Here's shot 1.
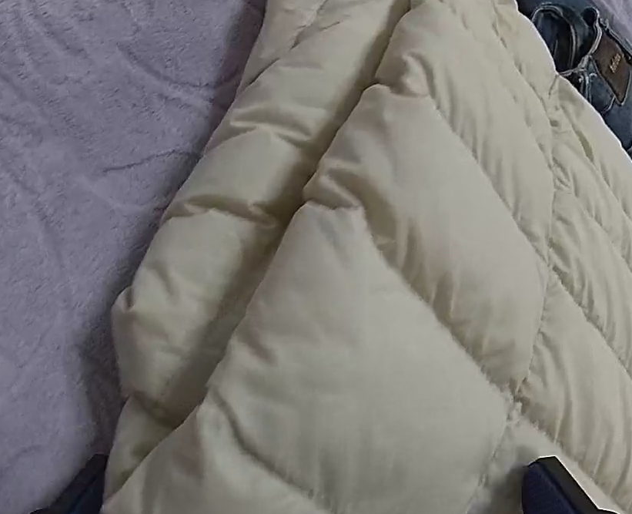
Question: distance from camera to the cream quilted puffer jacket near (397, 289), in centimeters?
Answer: 8.9 centimetres from the camera.

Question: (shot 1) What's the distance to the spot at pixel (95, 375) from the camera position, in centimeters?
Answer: Depth: 10.0 centimetres.

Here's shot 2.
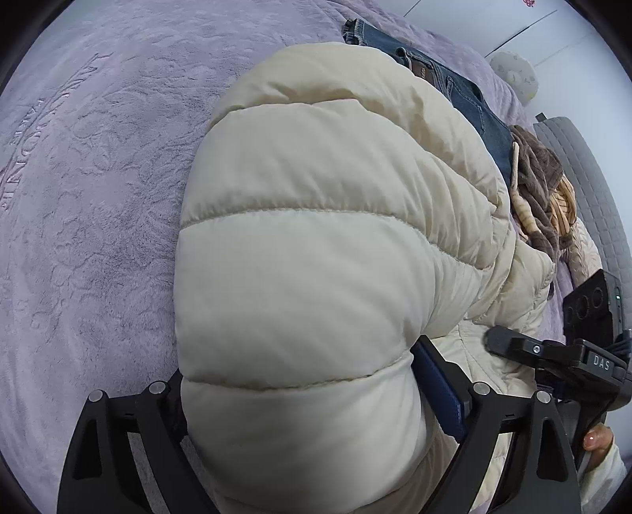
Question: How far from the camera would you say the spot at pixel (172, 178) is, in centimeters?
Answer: About 12.4 centimetres.

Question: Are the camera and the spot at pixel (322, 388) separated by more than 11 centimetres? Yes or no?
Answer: No

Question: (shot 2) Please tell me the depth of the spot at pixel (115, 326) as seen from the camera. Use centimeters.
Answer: It's roughly 9.4 centimetres from the lens.

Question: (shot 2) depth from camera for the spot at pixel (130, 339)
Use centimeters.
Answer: The camera is 9.7 centimetres from the spot at pixel (130, 339).

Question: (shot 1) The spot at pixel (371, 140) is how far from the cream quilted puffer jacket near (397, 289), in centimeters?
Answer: Just about 3.1 centimetres.

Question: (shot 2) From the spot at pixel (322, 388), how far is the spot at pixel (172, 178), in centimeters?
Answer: It comes to 14.2 centimetres.

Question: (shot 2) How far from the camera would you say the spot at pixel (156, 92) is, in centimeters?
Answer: 12.3 centimetres from the camera.

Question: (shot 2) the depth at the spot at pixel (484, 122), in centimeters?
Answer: Approximately 35.3 centimetres.

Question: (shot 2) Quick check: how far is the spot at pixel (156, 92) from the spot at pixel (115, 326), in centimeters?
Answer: Somewhere around 17.6 centimetres.

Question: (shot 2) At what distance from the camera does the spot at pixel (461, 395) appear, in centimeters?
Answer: Close to 6.4 centimetres.

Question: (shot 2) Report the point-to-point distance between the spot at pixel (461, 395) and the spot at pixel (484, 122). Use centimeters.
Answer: Estimated: 54.9 centimetres.

